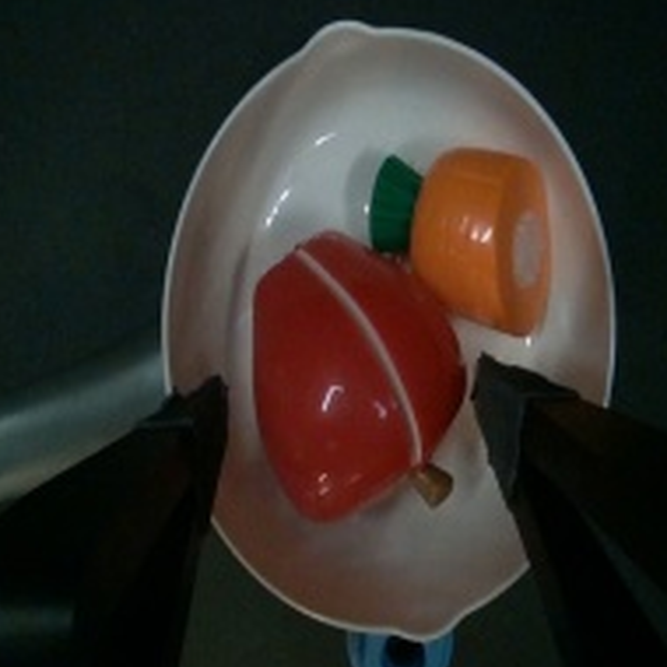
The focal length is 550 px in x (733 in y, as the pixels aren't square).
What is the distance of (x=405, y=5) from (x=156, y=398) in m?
0.120

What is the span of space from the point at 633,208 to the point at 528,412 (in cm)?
9.2

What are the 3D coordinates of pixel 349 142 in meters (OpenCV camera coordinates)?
(0.005, -0.041, 0.160)

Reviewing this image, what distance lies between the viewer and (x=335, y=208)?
0.532 feet

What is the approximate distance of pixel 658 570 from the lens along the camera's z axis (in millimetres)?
80

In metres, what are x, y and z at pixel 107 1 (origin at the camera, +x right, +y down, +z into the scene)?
(-0.074, -0.081, 0.177)

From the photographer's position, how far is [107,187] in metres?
0.179

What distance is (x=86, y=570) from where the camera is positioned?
0.237 feet

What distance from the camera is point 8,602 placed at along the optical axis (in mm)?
70

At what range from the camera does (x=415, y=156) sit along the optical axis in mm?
160

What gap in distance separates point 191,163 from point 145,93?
0.023m

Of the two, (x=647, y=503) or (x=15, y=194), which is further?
(x=15, y=194)

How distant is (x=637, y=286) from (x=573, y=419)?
0.091m

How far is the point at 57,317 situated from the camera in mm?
181

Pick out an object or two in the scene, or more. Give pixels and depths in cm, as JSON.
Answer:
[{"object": "white dish", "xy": [310, 184], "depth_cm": 16.1}, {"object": "apple", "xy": [363, 384], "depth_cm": 13.2}]

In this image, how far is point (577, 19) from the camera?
17.6 centimetres
